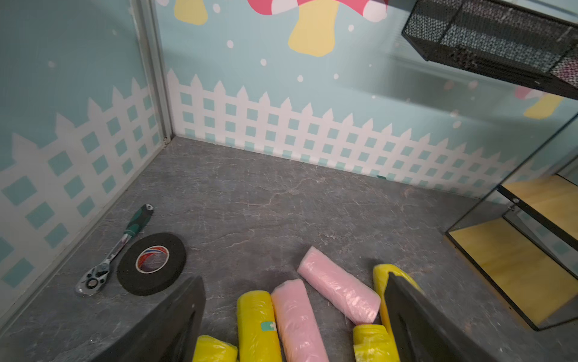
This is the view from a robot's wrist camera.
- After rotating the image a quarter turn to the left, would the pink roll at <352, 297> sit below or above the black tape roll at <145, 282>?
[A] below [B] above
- B
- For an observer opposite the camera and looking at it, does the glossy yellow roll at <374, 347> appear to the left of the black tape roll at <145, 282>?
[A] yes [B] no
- A
